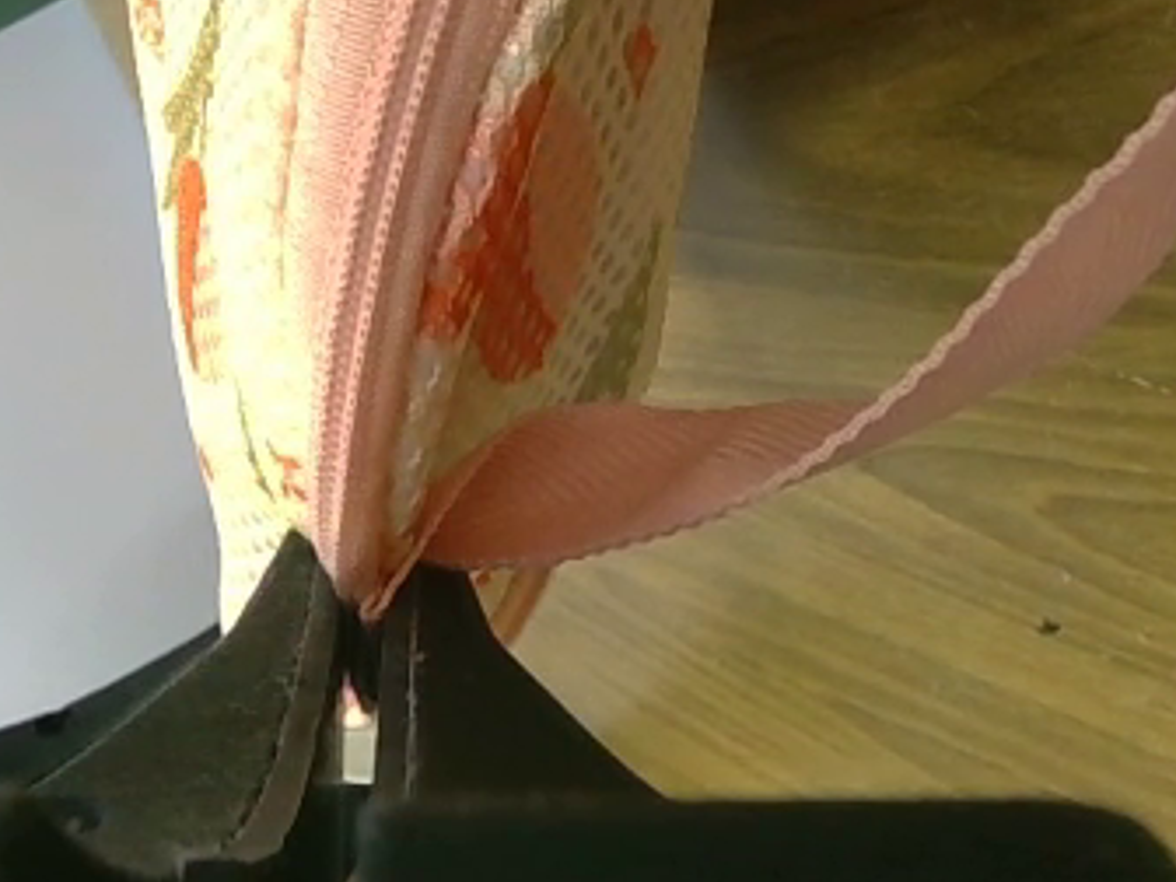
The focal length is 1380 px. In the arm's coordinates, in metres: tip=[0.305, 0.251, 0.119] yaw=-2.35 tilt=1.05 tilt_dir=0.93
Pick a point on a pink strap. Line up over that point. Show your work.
Pink strap: at (589, 477)
Where the gripper would land: (1071, 182)
Offset right in the image ~ 0.011 m, after correcting for the viewing angle (in raw pixels, the point is left of the landing spot)
Offset up in the image ~ 0.018 m, after correcting for the viewing angle (in raw pixels, the point is below the landing spot)
Image right, in the arm's axes = (cos(yaw), sin(yaw)) = (cos(-2.35), sin(-2.35)) = (-0.703, -0.711)
Image up, in the arm's axes = (-sin(yaw), cos(yaw)) = (0.711, -0.703)
Move = offset right * image right + offset up * image up = 0.011 * (-0.703, -0.711) + 0.018 * (0.711, -0.703) = (0.005, -0.020) m
Target = tip + move = (0.305, 0.251) + (0.005, -0.020) = (0.310, 0.231) m
Distance to move = sqrt(0.005**2 + (-0.020)**2) = 0.021 m
Lined up before moving (within 0.02 m)? 0.021 >= 0.02, so no
